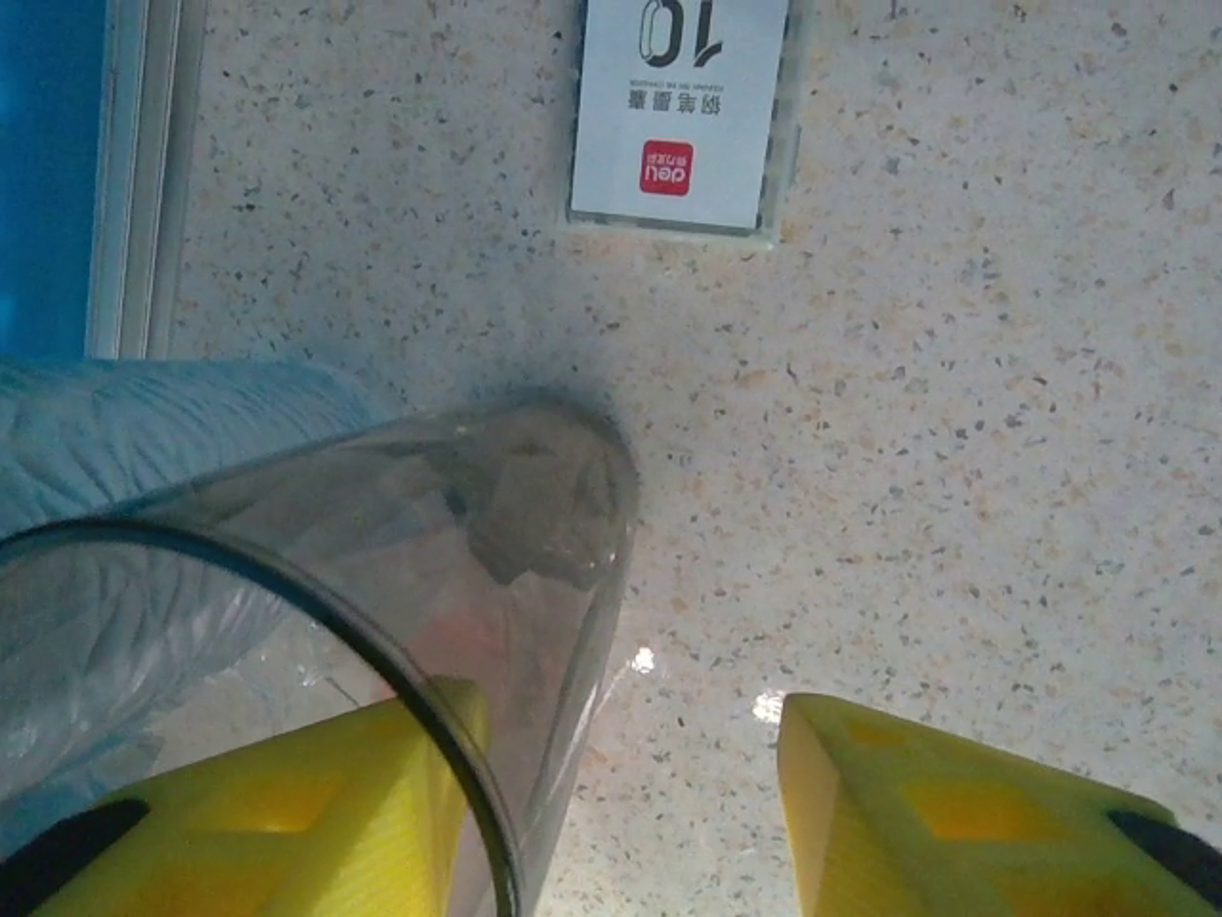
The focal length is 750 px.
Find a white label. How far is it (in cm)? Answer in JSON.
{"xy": [676, 71], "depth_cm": 17.0}
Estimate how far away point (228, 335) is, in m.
0.226
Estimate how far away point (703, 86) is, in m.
0.169
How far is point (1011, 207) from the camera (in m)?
0.171
